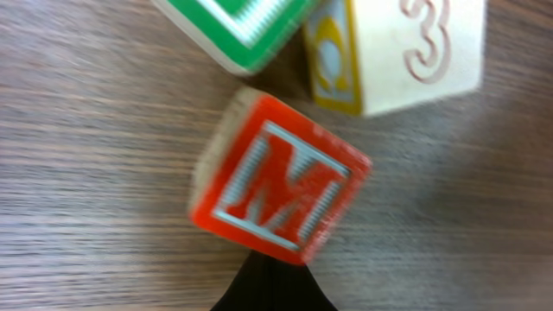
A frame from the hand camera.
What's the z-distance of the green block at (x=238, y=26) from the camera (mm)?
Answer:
48 mm.
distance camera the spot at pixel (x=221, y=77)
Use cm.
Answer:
Roughly 7.9 cm.
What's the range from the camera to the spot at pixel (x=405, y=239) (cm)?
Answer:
Its depth is about 11.0 cm.
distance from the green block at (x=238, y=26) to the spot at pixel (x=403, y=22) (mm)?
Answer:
Roughly 33 mm.
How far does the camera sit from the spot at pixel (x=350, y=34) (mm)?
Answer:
It's 55 mm away.
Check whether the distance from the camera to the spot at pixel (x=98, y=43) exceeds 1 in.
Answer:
yes
